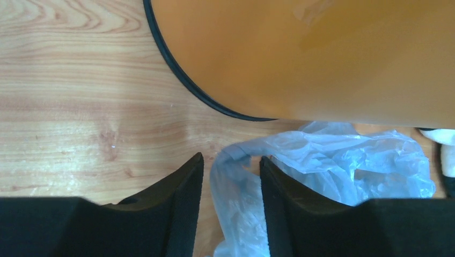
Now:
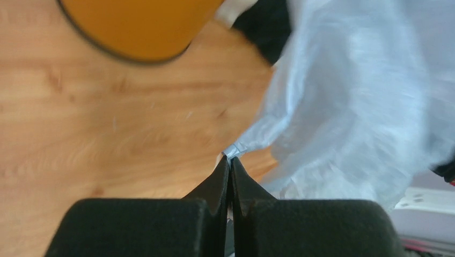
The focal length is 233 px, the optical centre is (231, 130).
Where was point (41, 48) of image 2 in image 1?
[88, 109]
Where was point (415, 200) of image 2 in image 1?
out of view
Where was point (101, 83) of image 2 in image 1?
[166, 168]
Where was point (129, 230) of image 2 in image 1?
on the gripper
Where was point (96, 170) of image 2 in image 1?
out of view
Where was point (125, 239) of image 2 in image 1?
on the gripper
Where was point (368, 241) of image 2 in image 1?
on the gripper
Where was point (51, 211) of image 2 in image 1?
out of view
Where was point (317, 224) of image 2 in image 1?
on the gripper
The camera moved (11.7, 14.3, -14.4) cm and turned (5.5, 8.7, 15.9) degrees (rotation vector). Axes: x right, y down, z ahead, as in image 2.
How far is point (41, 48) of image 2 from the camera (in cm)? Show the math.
Match in image 1: (88, 109)
Lens distortion: small
Corrected for the turn = (88, 109) rotated by (-5.5, -8.7, -15.9) degrees = (36, 180)
Parallax in y = 180 − 48 = 132 px
Pixels from centre = 180 − 130 = 50 px
Depth = (focal length × move down − pixels from centre × move ahead) ÷ parallax = (233 × 14.3 − 50 × (-14.4)) ÷ 132 = (3331.9 − (-720)) ÷ 132 = 4051.9 ÷ 132 = 30.7 cm
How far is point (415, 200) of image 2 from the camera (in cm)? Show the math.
Match in image 1: out of view, so can't triangulate
Depth ≈ 44.4 cm
